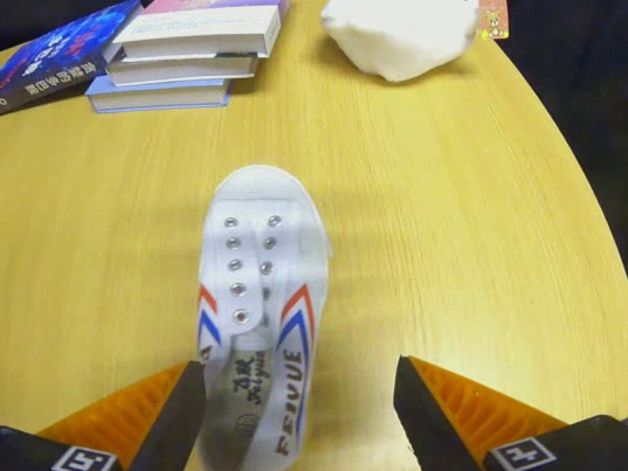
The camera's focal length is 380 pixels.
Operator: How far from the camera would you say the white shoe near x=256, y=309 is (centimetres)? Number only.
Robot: 21.7
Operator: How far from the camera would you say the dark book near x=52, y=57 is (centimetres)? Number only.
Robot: 35.5
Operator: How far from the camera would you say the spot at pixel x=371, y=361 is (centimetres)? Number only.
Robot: 24.5
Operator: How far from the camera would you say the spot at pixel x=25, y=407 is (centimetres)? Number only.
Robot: 22.7
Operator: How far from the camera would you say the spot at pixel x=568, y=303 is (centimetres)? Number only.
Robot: 25.4
